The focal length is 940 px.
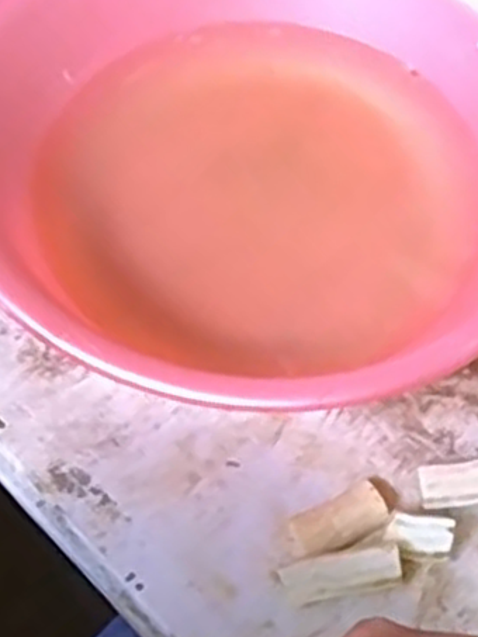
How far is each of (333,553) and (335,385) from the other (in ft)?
0.371

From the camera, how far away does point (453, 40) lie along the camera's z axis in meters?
0.710

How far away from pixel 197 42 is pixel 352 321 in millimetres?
257

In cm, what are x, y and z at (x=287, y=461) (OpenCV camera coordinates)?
(3.2, 9.3, 60.7)

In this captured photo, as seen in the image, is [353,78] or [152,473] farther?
[353,78]

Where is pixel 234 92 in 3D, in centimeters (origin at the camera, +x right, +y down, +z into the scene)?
(-0.3, -17.3, 73.1)

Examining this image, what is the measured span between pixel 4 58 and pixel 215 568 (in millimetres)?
380

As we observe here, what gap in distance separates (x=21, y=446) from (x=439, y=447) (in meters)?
0.273

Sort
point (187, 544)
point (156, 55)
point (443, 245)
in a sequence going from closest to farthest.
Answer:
point (187, 544) → point (443, 245) → point (156, 55)

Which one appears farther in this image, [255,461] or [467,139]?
[467,139]

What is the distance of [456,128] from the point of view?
70.6cm

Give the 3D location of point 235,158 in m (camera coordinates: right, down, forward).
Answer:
(-0.002, -0.120, 0.715)

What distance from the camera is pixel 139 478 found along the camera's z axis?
60.2cm

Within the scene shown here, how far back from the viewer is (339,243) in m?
0.688

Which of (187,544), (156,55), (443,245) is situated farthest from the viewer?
(156,55)

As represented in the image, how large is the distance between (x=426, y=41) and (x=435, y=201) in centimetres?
13.3

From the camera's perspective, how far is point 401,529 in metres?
0.560

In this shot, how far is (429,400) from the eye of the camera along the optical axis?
0.635m

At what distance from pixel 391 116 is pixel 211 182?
0.147 meters

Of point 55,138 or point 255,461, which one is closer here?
point 255,461

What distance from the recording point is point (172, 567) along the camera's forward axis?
0.573 meters

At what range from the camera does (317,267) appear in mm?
680

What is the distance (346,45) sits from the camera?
74.0 centimetres
